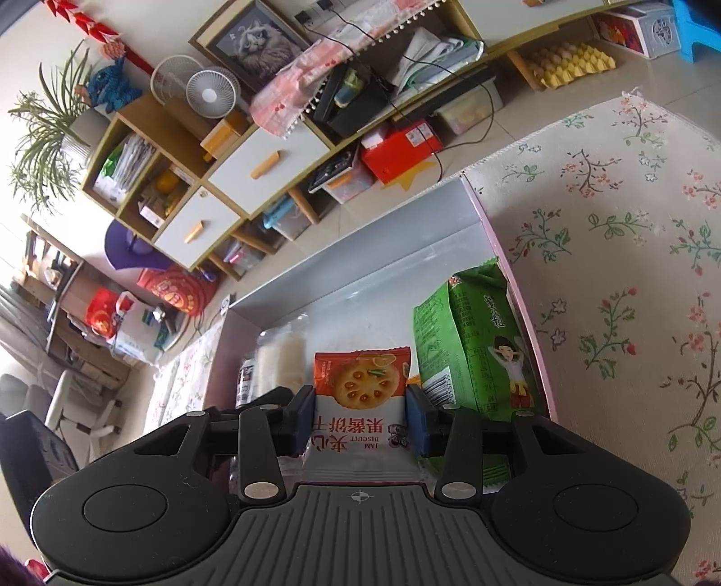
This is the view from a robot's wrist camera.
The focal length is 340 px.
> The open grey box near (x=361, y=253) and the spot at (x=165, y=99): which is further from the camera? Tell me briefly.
Looks like the spot at (x=165, y=99).
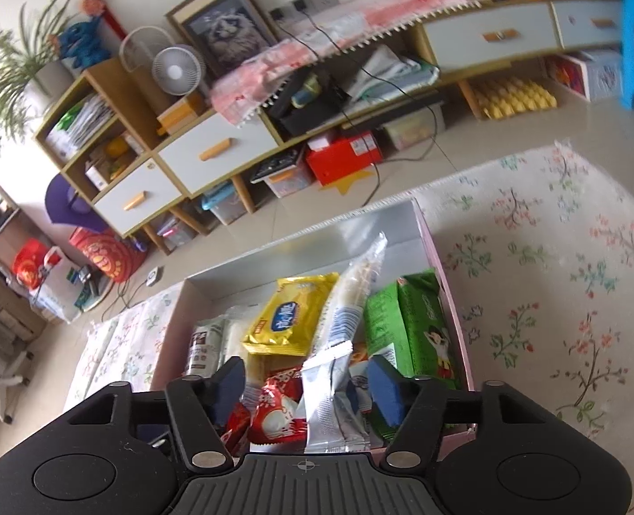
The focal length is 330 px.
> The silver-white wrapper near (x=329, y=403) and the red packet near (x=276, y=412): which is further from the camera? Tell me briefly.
Looks like the red packet.
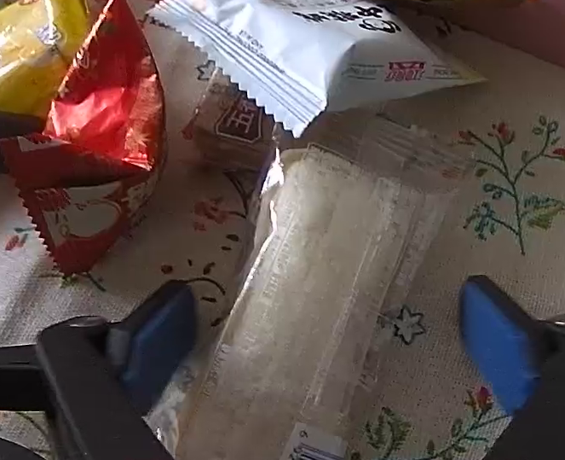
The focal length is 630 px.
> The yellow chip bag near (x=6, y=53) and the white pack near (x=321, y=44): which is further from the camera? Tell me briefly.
Looks like the yellow chip bag.
